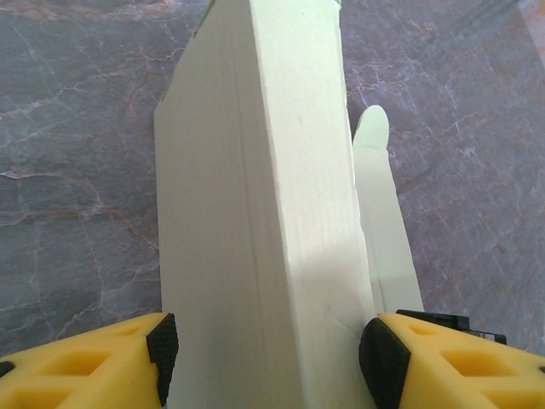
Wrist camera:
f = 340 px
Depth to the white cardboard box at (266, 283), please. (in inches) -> 3.3
